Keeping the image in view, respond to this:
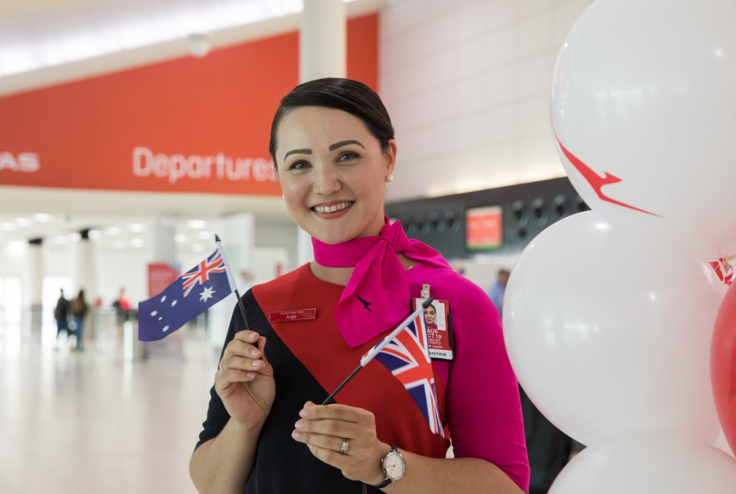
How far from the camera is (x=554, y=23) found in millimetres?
10511

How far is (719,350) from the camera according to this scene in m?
1.20

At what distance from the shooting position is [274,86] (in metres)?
13.1

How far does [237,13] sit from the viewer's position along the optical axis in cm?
1239

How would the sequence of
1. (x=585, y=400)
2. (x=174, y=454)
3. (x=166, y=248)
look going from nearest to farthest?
(x=585, y=400), (x=174, y=454), (x=166, y=248)

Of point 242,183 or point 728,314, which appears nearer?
point 728,314

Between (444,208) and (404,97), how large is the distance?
2.26 meters

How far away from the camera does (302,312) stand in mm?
1410

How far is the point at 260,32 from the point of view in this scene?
1293cm

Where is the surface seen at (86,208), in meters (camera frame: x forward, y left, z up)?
(14.30, 4.74, 0.65)

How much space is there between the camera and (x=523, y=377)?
142 centimetres

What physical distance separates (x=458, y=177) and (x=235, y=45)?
3986 mm

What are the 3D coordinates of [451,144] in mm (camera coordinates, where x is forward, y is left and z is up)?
(12447, -1212, 1496)

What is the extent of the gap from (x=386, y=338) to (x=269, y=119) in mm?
11976

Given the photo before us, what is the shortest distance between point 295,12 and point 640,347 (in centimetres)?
1221

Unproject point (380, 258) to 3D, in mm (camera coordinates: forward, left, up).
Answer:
(1389, -20, -18)

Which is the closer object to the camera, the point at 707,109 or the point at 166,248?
the point at 707,109

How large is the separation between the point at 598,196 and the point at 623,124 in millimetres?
124

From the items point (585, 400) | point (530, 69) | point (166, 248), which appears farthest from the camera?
point (166, 248)

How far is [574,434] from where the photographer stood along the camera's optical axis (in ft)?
4.91

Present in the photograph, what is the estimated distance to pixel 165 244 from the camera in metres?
15.6

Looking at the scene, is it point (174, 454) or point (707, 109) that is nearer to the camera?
point (707, 109)

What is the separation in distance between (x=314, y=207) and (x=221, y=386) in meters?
0.33
